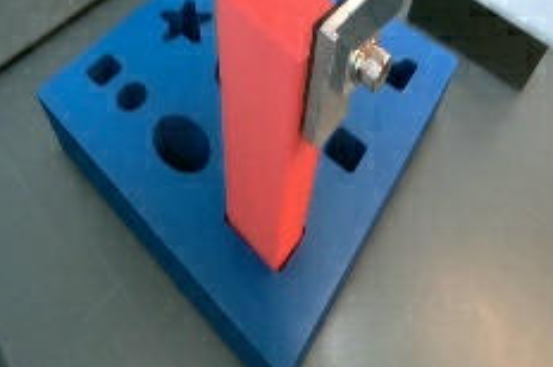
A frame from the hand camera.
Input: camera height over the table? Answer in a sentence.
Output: The camera is at 24.2 centimeters.
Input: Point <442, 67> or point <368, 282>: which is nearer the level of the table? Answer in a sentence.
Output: It's point <368, 282>.
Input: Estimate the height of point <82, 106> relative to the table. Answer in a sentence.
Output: It's 4.8 centimeters up.
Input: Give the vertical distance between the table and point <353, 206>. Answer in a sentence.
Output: It's 4.7 centimeters up.
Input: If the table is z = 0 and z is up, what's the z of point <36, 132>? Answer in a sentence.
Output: Its height is 0.0 centimeters.
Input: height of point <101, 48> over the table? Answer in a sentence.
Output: Its height is 4.8 centimeters.
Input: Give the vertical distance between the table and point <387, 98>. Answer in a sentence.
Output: It's 4.7 centimeters up.
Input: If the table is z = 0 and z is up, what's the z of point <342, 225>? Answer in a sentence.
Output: Its height is 4.7 centimeters.
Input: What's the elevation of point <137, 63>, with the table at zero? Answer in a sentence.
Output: Its height is 4.8 centimeters.
